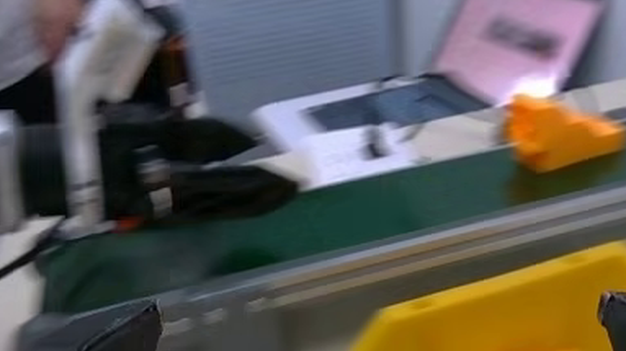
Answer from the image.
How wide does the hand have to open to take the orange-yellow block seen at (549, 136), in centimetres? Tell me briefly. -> The real width of the orange-yellow block seen at (549, 136) is roughly 3.9 centimetres.
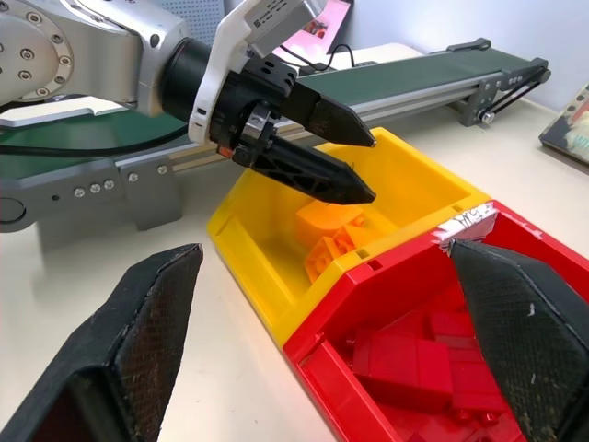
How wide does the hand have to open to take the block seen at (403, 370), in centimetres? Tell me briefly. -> The real width of the block seen at (403, 370) is roughly 5.6 centimetres.
